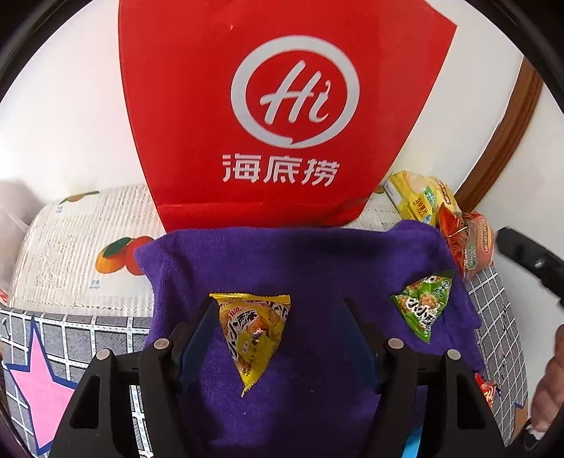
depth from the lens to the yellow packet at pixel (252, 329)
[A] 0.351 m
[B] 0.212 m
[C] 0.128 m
[C]
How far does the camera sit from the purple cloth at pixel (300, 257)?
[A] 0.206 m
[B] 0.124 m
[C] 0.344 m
[A]
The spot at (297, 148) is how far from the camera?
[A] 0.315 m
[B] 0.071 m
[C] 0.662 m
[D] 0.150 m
[D]
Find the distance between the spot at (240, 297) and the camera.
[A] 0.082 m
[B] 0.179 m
[B]
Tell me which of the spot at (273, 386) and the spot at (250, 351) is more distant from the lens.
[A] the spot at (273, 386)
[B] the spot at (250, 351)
[A]
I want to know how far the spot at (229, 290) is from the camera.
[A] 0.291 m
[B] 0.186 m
[B]
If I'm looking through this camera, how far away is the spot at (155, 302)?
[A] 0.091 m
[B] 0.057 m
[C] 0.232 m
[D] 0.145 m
[D]
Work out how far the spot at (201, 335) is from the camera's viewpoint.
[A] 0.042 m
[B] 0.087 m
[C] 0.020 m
[B]
